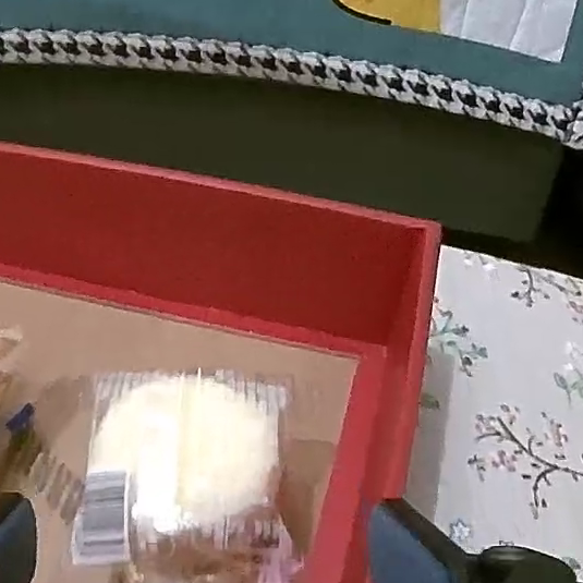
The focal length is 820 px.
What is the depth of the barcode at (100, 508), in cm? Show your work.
True span ≈ 2.7 cm
Edge pixels: (100, 471), (100, 565)
Apparent span = 565 - 471 = 94 px
Distance = focal length * true span / apparent span = 820 * 2.7 / 94 = 23.6 cm
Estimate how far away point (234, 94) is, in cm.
56.1
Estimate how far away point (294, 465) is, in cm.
29.5
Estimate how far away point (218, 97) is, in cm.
56.4
